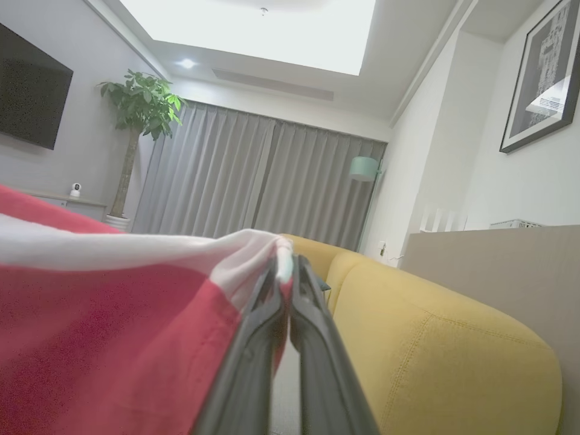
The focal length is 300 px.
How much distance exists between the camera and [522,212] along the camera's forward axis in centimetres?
123.3

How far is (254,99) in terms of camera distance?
403.8 cm

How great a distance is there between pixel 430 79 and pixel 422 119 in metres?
0.37

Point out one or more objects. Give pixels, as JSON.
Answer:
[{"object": "garment", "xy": [48, 327]}]

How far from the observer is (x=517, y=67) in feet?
5.26

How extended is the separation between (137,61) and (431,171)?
135.42 inches

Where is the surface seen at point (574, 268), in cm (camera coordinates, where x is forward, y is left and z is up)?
(57.2, -56.0, -10.0)

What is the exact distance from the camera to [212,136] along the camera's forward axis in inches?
161.60

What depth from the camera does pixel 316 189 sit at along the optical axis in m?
3.93

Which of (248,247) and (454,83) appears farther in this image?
(454,83)

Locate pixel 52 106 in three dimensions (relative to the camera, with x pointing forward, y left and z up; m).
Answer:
(2.497, 2.006, 0.941)

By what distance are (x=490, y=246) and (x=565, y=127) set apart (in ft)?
2.08

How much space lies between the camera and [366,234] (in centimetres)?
337.3

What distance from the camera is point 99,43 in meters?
2.93

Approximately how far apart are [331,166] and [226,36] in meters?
1.85

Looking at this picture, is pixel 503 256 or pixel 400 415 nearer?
pixel 400 415

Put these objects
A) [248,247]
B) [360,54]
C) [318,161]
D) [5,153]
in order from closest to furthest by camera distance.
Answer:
[248,247]
[5,153]
[360,54]
[318,161]

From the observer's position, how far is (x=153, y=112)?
11.033ft
